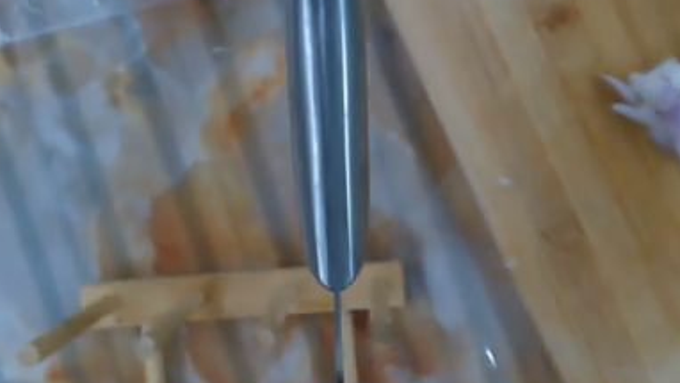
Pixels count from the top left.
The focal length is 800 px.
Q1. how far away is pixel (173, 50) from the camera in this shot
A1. About 401 mm from the camera.

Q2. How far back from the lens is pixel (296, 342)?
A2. The depth is 404 mm.

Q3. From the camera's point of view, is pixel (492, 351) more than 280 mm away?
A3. yep

